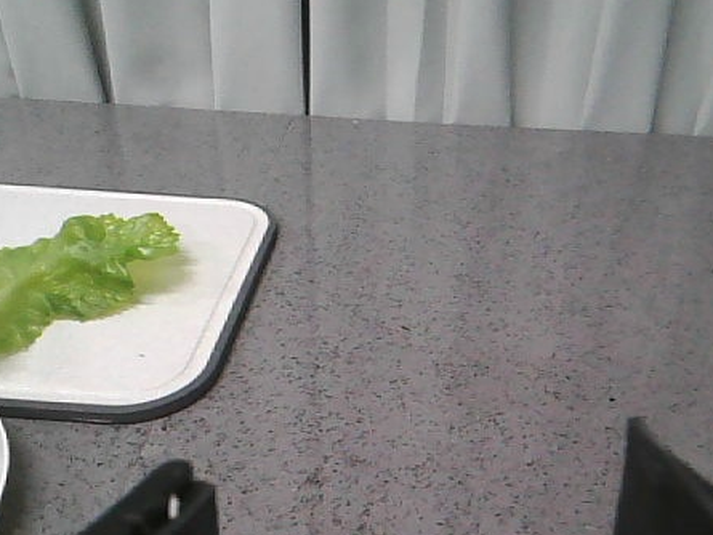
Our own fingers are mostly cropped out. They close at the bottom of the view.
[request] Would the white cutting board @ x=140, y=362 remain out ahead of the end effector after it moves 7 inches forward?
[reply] Yep
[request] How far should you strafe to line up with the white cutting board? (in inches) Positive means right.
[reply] -5.7
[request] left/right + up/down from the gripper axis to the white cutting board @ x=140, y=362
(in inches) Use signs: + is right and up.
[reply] -5.7, -4.4
